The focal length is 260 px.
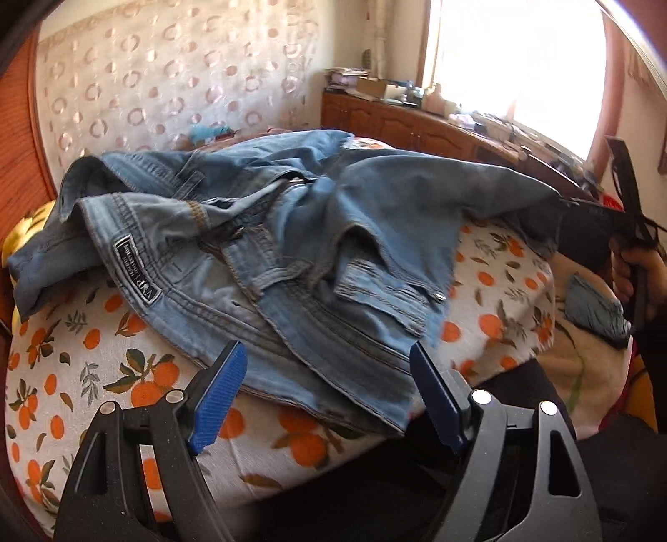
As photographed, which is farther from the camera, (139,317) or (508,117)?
(508,117)

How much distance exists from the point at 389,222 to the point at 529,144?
1.50 metres

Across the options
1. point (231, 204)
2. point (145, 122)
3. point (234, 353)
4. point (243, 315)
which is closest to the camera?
point (234, 353)

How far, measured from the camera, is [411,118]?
1285 mm

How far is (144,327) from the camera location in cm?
15.9

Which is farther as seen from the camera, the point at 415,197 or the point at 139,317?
the point at 415,197

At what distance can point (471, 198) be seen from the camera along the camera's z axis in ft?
0.91

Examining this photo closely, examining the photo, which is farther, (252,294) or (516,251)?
(516,251)

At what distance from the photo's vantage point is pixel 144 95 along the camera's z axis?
110.1cm

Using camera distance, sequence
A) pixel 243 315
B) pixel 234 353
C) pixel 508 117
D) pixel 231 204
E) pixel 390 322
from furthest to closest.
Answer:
pixel 508 117 → pixel 231 204 → pixel 243 315 → pixel 390 322 → pixel 234 353

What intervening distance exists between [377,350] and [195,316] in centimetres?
12.7

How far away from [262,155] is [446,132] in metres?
1.27

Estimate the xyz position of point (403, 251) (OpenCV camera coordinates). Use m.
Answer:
(0.065, -0.025, 0.213)

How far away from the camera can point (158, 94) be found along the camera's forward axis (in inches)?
46.07

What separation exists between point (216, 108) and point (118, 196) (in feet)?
6.46

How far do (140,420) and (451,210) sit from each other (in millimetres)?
322

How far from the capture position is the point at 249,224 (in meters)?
0.22

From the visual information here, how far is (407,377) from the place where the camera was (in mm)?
127

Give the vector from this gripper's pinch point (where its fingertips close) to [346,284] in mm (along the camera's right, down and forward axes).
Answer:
(12, -32, 29)

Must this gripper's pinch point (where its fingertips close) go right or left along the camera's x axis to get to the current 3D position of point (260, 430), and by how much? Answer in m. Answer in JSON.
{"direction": "left", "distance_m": 0.038}

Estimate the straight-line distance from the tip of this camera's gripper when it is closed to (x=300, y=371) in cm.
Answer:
3.0

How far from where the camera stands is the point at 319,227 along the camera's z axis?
22.6 centimetres

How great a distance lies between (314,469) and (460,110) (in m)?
1.85

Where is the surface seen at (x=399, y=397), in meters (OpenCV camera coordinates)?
(0.039, 0.063, 0.125)

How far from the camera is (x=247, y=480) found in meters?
0.10

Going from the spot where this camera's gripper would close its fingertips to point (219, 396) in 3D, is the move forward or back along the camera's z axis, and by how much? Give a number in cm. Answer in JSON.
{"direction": "back", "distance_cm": 4.9}

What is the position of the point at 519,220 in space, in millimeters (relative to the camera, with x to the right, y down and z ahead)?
(285, -89, 298)
